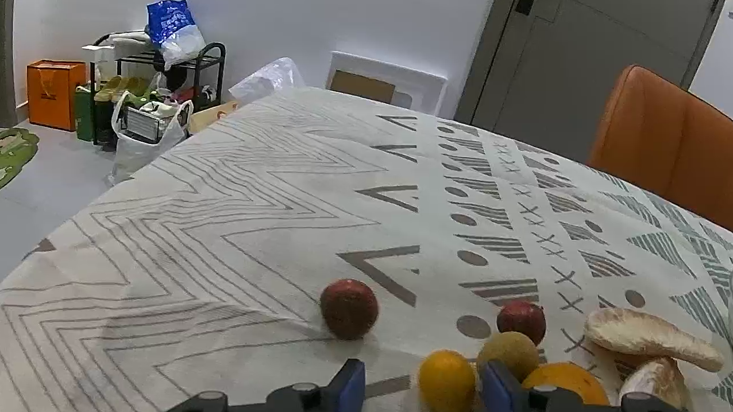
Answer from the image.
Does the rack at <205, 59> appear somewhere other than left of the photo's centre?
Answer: no
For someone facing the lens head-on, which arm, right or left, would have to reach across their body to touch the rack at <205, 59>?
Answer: left
